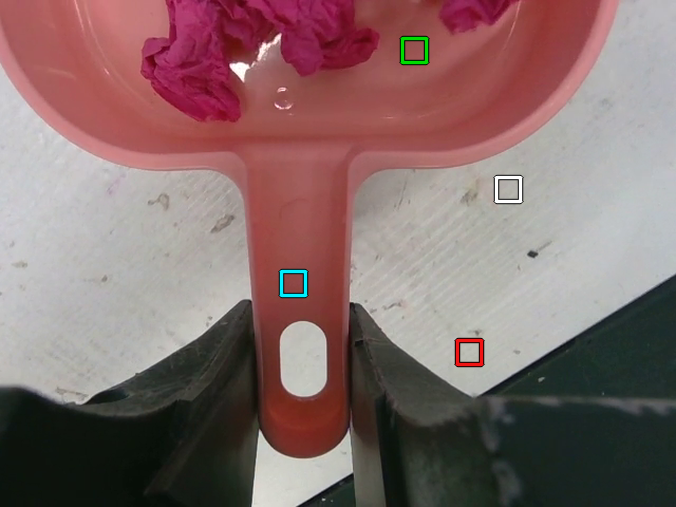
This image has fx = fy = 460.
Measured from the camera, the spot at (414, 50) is 12.5 centimetres away.
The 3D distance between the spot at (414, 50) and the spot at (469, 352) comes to 14.7 centimetres.
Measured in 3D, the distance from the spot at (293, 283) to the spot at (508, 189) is 10.6 centimetres.
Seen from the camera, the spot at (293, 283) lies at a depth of 11.4 centimetres.
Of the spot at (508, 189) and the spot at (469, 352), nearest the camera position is the spot at (508, 189).
